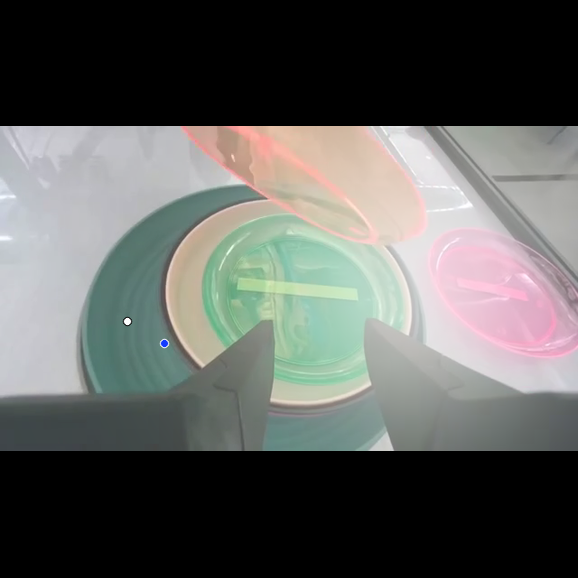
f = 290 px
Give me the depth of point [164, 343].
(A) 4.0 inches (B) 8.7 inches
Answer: B
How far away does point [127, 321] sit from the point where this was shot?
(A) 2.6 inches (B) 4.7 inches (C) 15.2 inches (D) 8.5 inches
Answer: D
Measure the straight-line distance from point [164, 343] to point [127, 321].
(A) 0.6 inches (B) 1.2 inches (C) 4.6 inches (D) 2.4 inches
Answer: B
